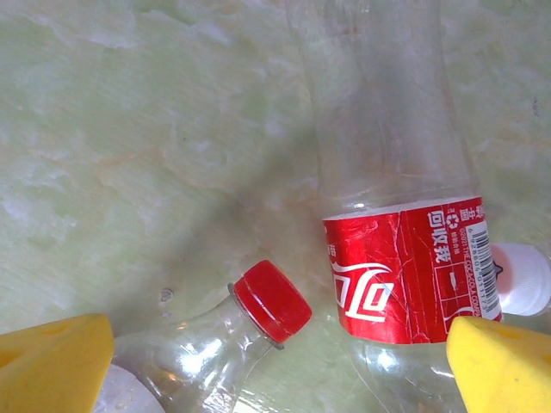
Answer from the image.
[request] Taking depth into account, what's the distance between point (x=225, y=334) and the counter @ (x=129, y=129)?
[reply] 0.107 metres
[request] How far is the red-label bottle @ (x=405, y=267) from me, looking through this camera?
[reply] 0.114 metres
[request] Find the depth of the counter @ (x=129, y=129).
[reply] 0.159 metres
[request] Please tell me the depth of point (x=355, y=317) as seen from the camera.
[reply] 0.126 metres
